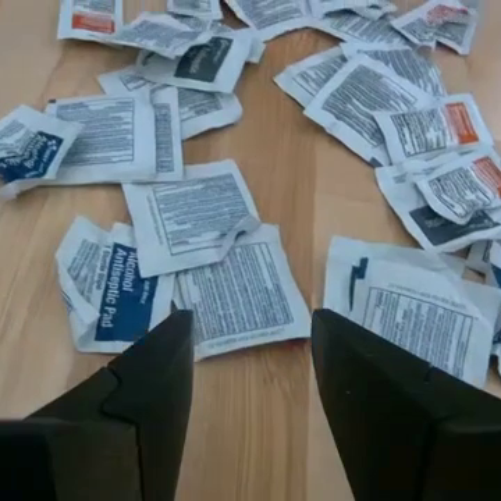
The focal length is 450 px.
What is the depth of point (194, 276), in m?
0.164
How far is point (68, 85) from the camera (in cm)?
21.2
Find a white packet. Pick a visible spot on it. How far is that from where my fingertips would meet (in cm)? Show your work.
Where the fingertips would meet: pixel (256, 333), depth ≈ 11.0 cm
White packet: pixel (194, 213), depth ≈ 17.8 cm
Forward = object depth - fingertip depth = 17.8 - 11.0 = 6.8 cm
Right of the fingertips ≈ -1.8 cm
Down from the fingertips ≈ -3.5 cm
Distance = sqrt(forward^2 + right^2 + down^2) = sqrt(6.8^2 + (-1.8)^2 + (-3.5)^2) = 7.9 cm
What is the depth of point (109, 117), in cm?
19.5
